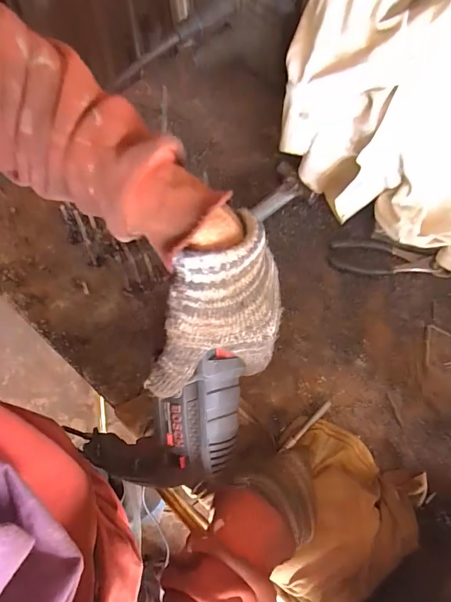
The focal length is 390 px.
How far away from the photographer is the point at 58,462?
0.974 feet

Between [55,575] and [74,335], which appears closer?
[55,575]

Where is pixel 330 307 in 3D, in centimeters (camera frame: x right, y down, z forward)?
(15.2, 1.7, 55.2)

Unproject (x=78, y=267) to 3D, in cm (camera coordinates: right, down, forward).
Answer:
(-19.9, -3.6, 56.6)

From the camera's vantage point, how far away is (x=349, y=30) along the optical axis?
1.644ft

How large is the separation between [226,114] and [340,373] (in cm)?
44.1

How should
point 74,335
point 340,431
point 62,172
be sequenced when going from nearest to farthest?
point 62,172
point 340,431
point 74,335

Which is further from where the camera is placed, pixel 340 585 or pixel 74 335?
pixel 74 335

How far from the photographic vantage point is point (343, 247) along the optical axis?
22.95 inches

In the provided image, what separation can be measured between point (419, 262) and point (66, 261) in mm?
495

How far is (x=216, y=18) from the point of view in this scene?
61.1 cm

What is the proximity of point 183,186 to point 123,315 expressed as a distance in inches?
11.73

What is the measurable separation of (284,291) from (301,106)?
218 millimetres

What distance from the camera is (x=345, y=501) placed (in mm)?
375

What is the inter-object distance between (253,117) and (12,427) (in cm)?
57.0

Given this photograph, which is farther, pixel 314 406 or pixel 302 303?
pixel 302 303

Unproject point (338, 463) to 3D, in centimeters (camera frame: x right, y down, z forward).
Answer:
(13.8, 19.9, 43.0)

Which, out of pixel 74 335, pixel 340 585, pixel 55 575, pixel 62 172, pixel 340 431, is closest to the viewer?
pixel 55 575

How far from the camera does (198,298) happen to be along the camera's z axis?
0.943ft

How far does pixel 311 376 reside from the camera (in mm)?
509

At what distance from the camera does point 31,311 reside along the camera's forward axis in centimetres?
53.2

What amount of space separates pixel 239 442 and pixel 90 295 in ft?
0.939

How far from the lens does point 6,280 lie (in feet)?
1.786
